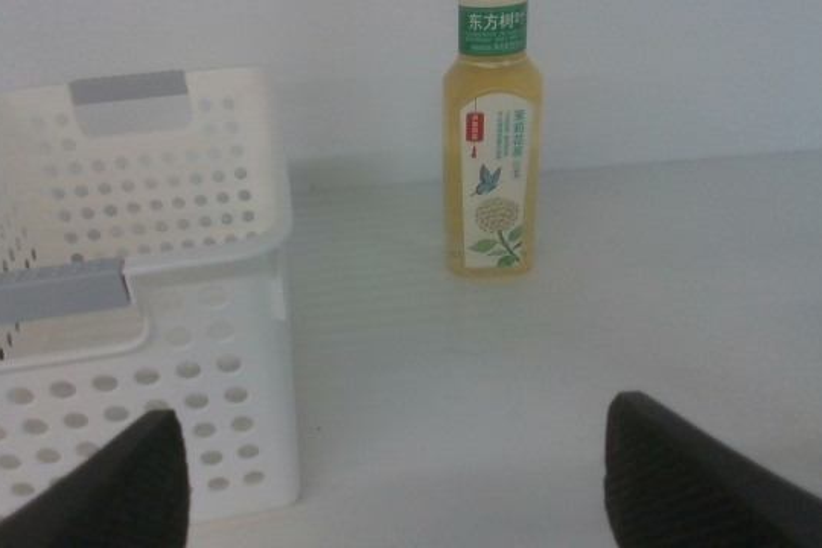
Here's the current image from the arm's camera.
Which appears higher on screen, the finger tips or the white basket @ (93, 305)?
the white basket @ (93, 305)
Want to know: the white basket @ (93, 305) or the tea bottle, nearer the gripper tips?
white basket
